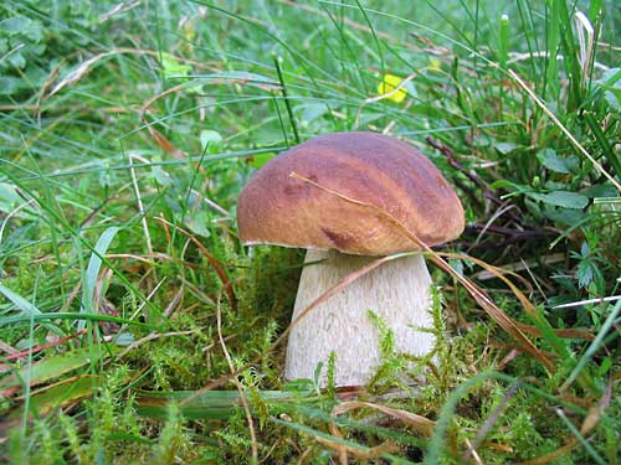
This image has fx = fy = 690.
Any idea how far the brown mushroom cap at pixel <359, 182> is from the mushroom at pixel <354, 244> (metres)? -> 0.026 metres
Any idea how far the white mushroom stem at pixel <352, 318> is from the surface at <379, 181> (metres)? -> 0.070 metres
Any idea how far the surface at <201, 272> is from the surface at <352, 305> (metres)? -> 0.099 metres
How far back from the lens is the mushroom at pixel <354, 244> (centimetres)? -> 28.8 centimetres
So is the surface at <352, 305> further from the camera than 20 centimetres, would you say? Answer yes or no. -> yes
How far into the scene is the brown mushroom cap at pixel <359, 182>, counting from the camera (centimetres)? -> 29.2 centimetres
